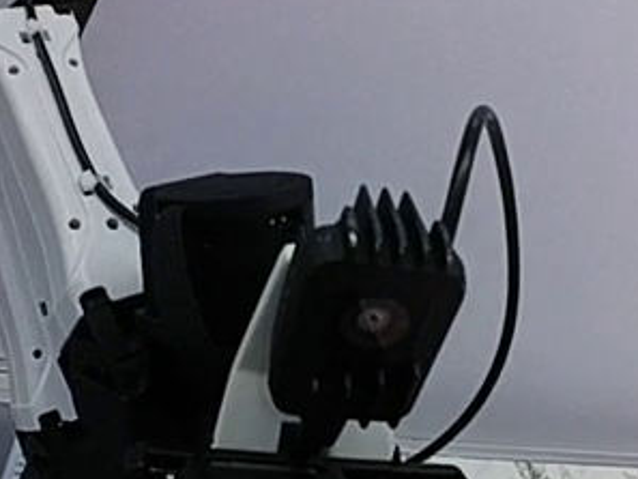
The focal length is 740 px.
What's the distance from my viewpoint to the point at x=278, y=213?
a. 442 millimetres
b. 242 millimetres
b
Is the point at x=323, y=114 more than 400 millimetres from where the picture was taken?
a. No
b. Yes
b
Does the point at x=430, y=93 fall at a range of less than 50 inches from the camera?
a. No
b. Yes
b
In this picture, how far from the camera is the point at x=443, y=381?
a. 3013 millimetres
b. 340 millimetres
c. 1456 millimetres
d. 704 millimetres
d
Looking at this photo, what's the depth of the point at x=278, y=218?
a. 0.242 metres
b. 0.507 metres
a
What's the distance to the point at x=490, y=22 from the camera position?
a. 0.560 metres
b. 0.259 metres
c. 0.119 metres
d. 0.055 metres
a
